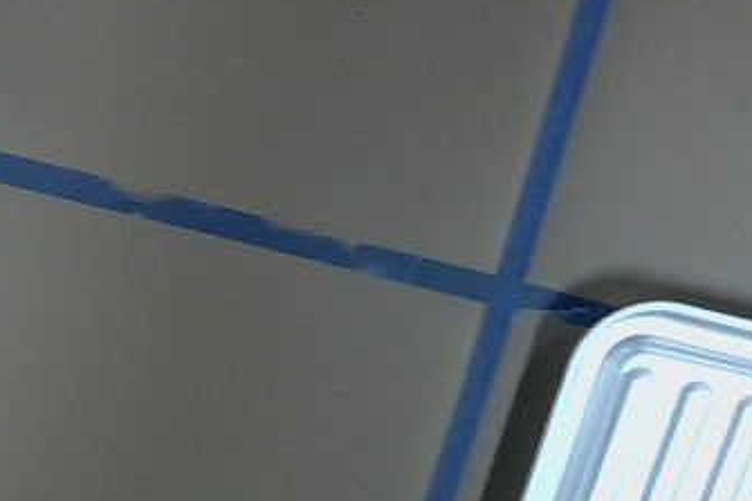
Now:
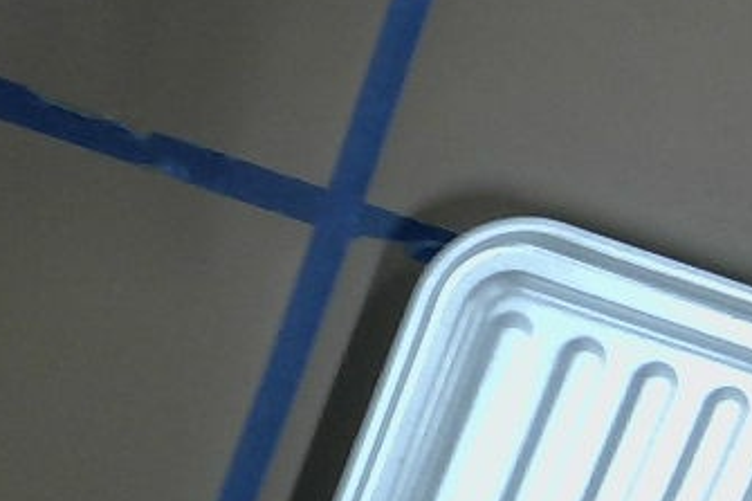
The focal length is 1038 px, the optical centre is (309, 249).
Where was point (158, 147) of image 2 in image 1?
[363, 255]
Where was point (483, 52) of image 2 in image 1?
[613, 167]
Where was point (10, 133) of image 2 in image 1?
[249, 253]
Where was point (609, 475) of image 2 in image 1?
[721, 478]
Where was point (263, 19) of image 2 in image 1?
[441, 153]
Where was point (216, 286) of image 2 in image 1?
[412, 356]
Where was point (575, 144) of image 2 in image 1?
[687, 232]
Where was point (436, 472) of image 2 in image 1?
[587, 485]
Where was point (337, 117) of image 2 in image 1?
[501, 224]
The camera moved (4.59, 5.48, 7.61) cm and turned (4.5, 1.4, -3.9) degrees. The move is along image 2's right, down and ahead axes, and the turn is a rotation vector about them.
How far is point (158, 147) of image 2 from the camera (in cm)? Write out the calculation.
In image 1: (363, 255)
Lens distortion: small
Without the rotation = (363, 255) rotated by (-4.5, -1.4, 3.9) degrees = (334, 339)
Disparity in y = 339 - 147 = 192 px
Pixels from centre = 339 - 249 = 90 px
Depth = (focal length * move down - pixels from centre * move ahead) / disparity = (1038 * 5.48 - 90 * 7.61) / 192 = (5688.24 - 684.9) / 192 = 5003.34 / 192 = 26.1 cm
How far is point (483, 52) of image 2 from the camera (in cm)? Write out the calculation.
In image 1: (613, 167)
Lens distortion: small
Without the rotation = (613, 167) rotated by (-4.5, -1.4, 3.9) degrees = (587, 269)
Disparity in y = 269 - 52 = 217 px
Pixels from centre = 269 - 249 = 20 px
Depth = (focal length * move down - pixels from centre * move ahead) / disparity = (1038 * 5.48 - 20 * 7.61) / 217 = (5688.24 - 152.2) / 217 = 5536.04 / 217 = 25.5 cm
